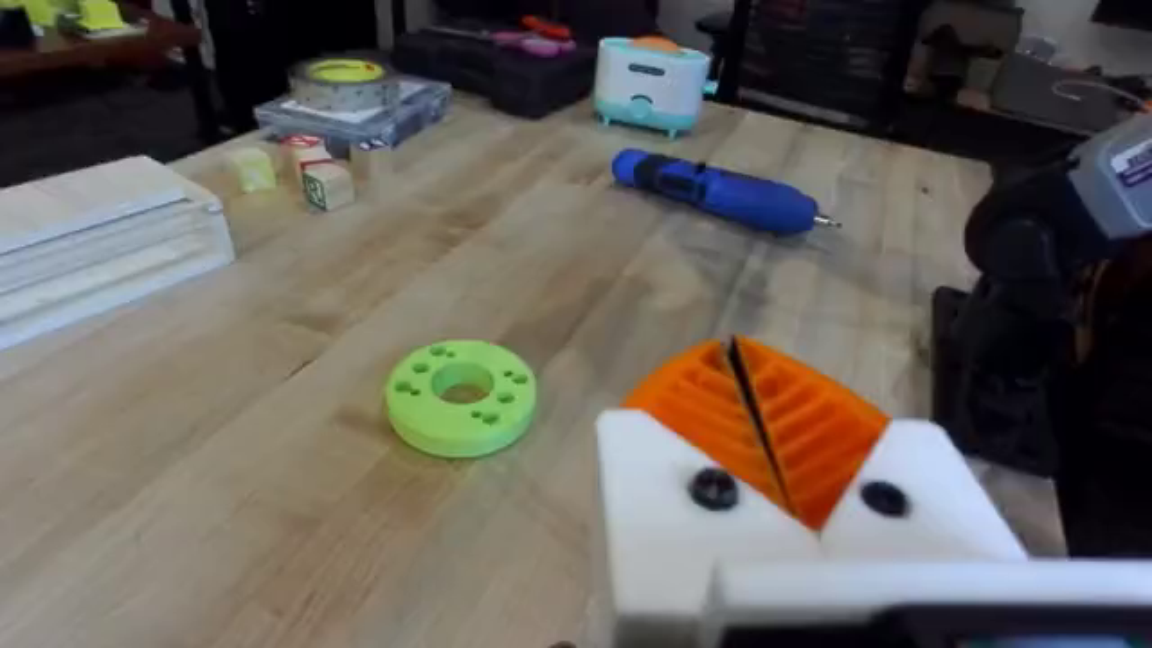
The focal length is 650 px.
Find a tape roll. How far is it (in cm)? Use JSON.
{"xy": [337, 83], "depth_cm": 67.9}
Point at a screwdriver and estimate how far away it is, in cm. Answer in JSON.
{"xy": [762, 204], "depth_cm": 60.5}
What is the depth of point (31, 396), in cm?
37.8
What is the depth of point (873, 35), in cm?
164.8
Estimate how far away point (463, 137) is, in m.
0.753
